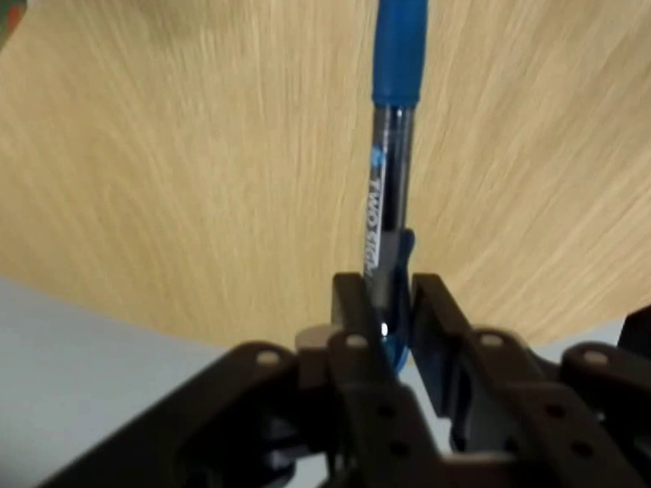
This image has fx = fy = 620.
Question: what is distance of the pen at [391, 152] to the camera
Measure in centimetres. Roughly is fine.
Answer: 15

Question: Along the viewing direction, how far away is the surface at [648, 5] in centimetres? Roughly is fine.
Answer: 19

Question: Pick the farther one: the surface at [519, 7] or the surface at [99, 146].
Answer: surface at [99, 146]

